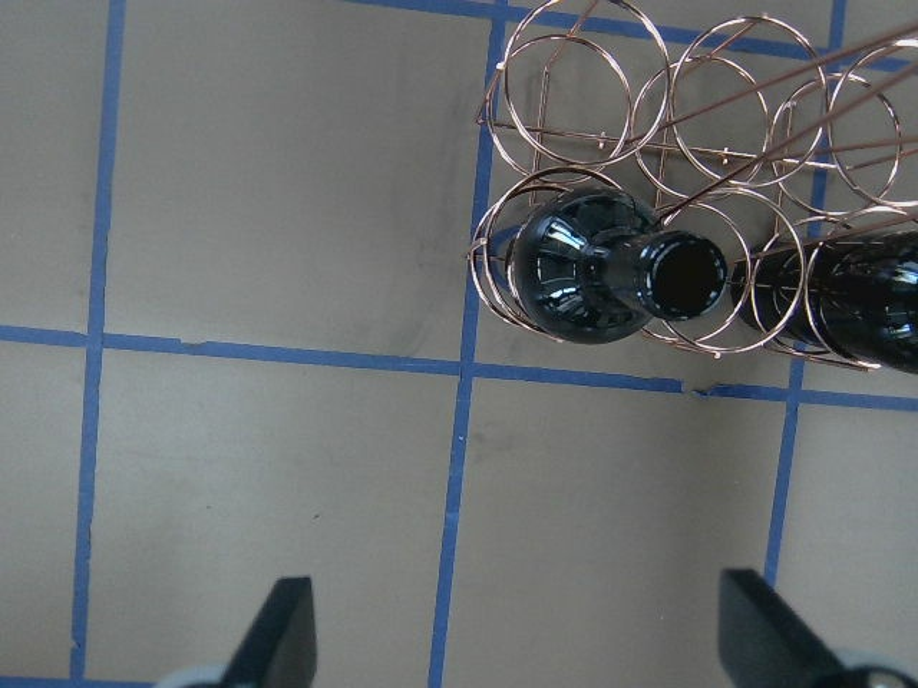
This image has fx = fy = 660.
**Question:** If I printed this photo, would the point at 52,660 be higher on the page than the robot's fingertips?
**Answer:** no

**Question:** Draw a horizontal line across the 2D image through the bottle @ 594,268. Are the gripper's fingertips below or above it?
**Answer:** below

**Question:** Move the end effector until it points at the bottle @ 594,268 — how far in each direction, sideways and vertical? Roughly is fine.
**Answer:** right: 2 inches; up: 3 inches

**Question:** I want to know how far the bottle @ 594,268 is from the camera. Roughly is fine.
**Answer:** approx. 10 inches

